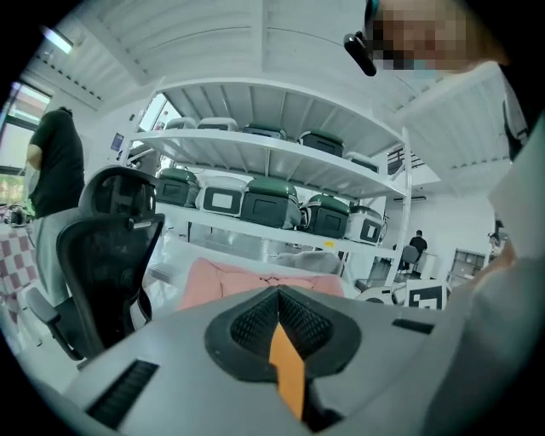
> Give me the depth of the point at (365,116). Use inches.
23.8 in.
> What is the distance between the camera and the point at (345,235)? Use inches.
31.9 in.
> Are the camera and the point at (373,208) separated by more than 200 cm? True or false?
False.
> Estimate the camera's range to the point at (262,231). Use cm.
62.3 cm.
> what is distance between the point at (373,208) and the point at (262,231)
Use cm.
111.4 cm.
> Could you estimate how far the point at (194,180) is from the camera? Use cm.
79.1 cm.
